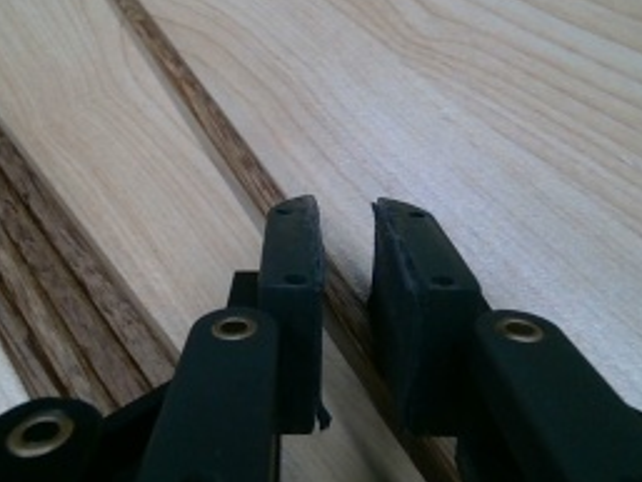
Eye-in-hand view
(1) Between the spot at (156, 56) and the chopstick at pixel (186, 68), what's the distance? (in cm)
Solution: About 1.1cm.
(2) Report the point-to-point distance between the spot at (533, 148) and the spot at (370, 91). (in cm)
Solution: Around 4.2cm.
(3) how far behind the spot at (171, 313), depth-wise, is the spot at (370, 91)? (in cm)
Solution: Looks like 2.3cm.
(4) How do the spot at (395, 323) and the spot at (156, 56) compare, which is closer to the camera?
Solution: The spot at (395, 323) is nearer.
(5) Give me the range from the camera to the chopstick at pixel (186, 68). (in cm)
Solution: It's roughly 14.8cm from the lens.
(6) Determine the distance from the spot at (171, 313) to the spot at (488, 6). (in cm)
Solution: I get 11.7cm.
